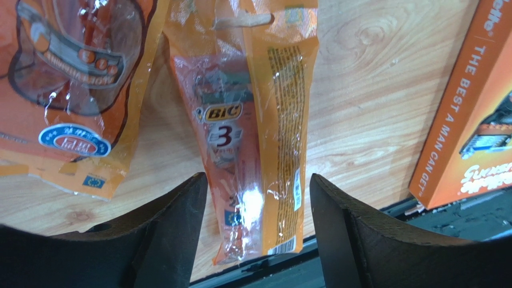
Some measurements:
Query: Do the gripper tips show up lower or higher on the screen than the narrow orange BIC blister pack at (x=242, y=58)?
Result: Lower.
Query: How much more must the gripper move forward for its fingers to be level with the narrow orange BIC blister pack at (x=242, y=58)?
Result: Around 28 millimetres.
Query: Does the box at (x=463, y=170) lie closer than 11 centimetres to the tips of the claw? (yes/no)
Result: No.
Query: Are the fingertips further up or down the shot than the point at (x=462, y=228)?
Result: Up.
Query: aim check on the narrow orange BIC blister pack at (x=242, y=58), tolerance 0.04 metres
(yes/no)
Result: No.
